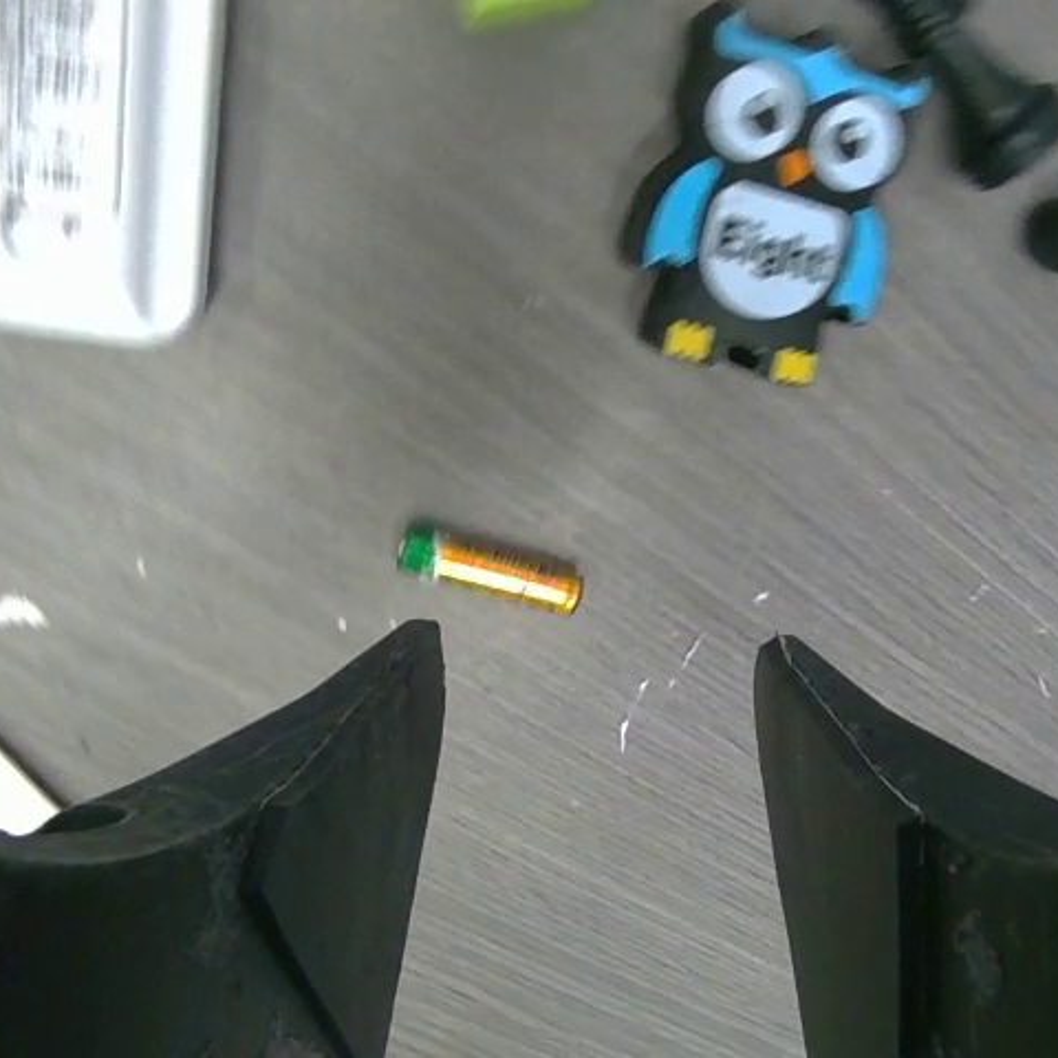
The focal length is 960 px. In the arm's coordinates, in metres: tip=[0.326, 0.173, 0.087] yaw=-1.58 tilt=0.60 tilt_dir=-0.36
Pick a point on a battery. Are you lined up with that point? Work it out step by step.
Battery: at (450, 556)
Where the gripper would land if lowered straight down: (525, 501)
Offset right in the image ≈ -0.018 m
Offset up in the image ≈ -0.011 m
Image right, in the arm's axes = (cos(yaw), sin(yaw)) = (cos(-1.58), sin(-1.58)) = (-0.009, -1.000)
Image up, in the arm's axes = (-sin(yaw), cos(yaw)) = (1.000, -0.009)
Move = offset right · image right + offset up · image up = -0.018 · (-0.009, -1.000) + (-0.011) · (1.000, -0.009) = (-0.011, 0.018) m
New position = tip + move = (0.326, 0.173) + (-0.011, 0.018) = (0.315, 0.191) m
Distance to move = √((-0.011)² + 0.018²) = 0.021 m
Lined up (within 0.02 m)? 0.021 ≥ 0.02, so no
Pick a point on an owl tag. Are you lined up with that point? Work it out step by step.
Owl tag: at (757, 236)
Where the gripper would land if lowered straight down: (525, 501)
Offset right in the image ≈ 0.046 m
Offset up in the image ≈ 0.059 m
Image right, in the arm's axes = (cos(yaw), sin(yaw)) = (cos(-1.58), sin(-1.58)) = (-0.009, -1.000)
Image up, in the arm's axes = (-sin(yaw), cos(yaw)) = (1.000, -0.009)
Move = offset right · image right + offset up · image up = 0.046 · (-0.009, -1.000) + 0.059 · (1.000, -0.009) = (0.059, -0.047) m
New position = tip + move = (0.326, 0.173) + (0.059, -0.047) = (0.385, 0.126) m
Distance to move = √(0.059² + (-0.047)²) = 0.075 m
Lined up (within 0.02 m)? 0.075 ≥ 0.02, so no
